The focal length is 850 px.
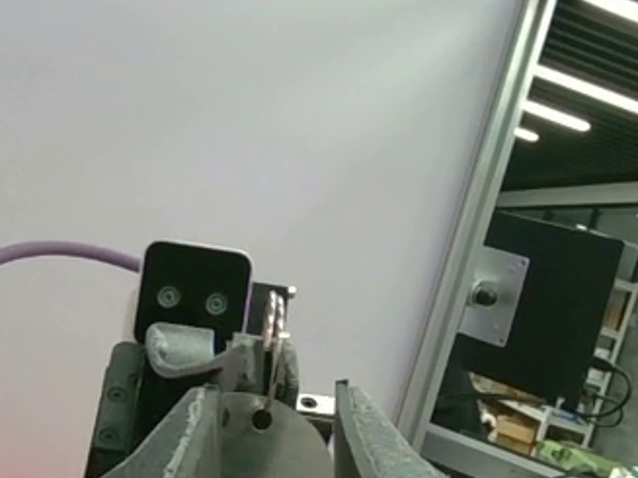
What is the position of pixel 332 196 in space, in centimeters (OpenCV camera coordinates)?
(1.3, -4.4, 90.1)

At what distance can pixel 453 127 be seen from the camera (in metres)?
0.927

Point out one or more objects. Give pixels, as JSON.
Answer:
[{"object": "ring", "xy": [276, 330]}]

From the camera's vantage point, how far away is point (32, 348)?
2.756 feet

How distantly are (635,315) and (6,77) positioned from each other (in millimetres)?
5457

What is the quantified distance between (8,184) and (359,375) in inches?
16.33

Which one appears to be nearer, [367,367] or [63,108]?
[63,108]

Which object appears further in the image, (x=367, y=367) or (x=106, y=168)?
(x=367, y=367)

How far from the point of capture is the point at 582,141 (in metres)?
5.678

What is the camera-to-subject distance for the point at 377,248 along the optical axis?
0.912 m

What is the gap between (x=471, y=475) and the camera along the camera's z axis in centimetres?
102.2

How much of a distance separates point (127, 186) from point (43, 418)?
25.3 centimetres

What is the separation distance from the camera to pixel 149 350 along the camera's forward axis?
0.267m

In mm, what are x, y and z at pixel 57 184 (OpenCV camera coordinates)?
(-263, -54, 843)

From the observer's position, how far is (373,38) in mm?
905

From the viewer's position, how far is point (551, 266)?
102.7 cm

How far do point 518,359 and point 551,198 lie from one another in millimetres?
5506

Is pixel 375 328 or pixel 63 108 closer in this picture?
pixel 63 108
